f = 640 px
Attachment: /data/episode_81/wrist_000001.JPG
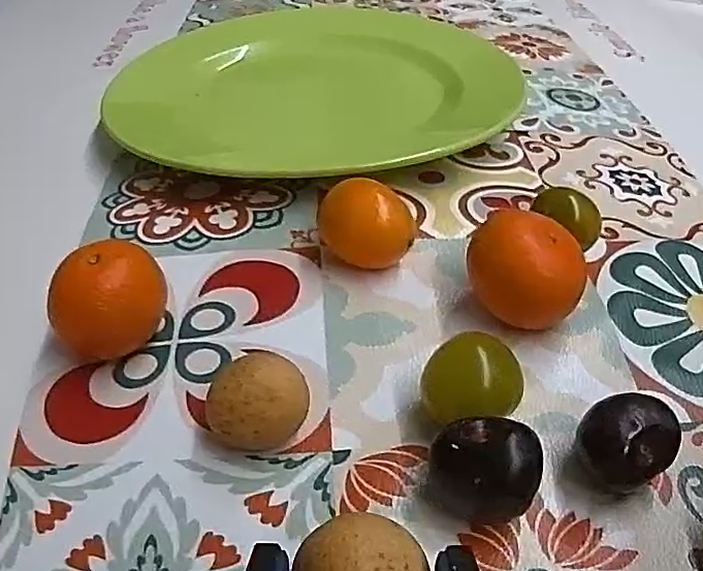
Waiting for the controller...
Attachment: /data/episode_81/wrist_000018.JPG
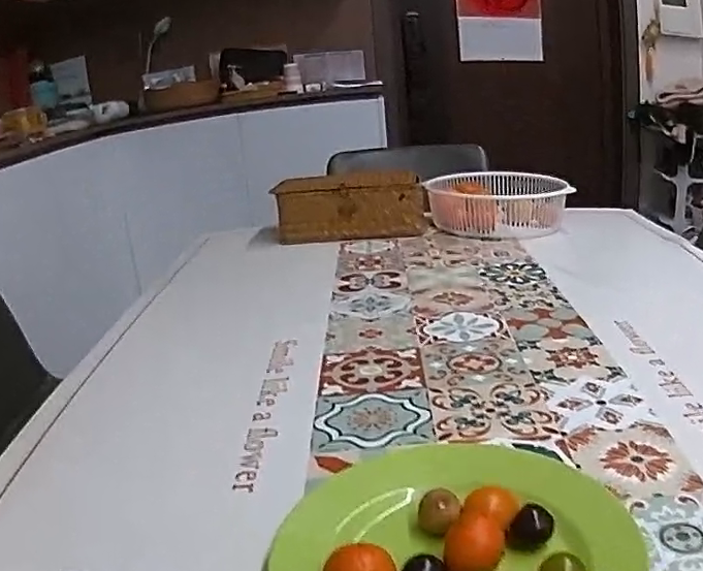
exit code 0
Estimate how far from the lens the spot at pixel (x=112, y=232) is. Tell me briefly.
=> The depth of the spot at pixel (x=112, y=232) is 1.877 m.
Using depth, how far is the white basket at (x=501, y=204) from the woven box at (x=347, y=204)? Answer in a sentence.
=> The white basket at (x=501, y=204) and the woven box at (x=347, y=204) sit about 0.255 m from each other.
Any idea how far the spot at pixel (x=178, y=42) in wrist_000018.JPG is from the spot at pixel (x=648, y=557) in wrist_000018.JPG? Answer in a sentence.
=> The distance of the spot at pixel (x=178, y=42) in wrist_000018.JPG from the spot at pixel (x=648, y=557) in wrist_000018.JPG is about 2.219 m.
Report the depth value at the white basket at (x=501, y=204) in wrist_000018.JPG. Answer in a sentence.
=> Measured from the camera, the white basket at (x=501, y=204) in wrist_000018.JPG is 0.988 m away.
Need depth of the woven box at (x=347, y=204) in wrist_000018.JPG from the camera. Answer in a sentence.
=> Along the camera's viewing axis, the woven box at (x=347, y=204) in wrist_000018.JPG is 1.067 m out.
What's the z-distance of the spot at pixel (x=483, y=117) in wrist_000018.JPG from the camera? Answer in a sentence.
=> The spot at pixel (x=483, y=117) in wrist_000018.JPG has a depth from the camera of 2.367 m.
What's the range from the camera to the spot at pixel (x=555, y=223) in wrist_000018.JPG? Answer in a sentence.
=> From the look of it, the spot at pixel (x=555, y=223) in wrist_000018.JPG is 1.038 m from the camera.
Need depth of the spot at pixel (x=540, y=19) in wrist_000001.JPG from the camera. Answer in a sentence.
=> The photo places the spot at pixel (x=540, y=19) in wrist_000001.JPG at a depth of 0.464 m.
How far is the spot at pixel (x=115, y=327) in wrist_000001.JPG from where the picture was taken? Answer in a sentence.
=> Along the camera's viewing axis, the spot at pixel (x=115, y=327) in wrist_000001.JPG is 0.181 m out.
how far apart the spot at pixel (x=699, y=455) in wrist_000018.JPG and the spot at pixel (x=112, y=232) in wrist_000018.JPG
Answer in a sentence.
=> The Euclidean distance from the spot at pixel (x=699, y=455) in wrist_000018.JPG to the spot at pixel (x=112, y=232) in wrist_000018.JPG measures 1.798 m.
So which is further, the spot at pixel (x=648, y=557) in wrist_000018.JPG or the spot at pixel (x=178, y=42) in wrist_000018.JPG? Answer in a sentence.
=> Of the spot at pixel (x=648, y=557) in wrist_000018.JPG and the spot at pixel (x=178, y=42) in wrist_000018.JPG, the one farther from the camera is the spot at pixel (x=178, y=42) in wrist_000018.JPG.
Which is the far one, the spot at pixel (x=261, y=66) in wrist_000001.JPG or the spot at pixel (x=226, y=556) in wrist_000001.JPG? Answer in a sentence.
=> When the spot at pixel (x=261, y=66) in wrist_000001.JPG and the spot at pixel (x=226, y=556) in wrist_000001.JPG are compared by camera distance, the farther is the spot at pixel (x=261, y=66) in wrist_000001.JPG.
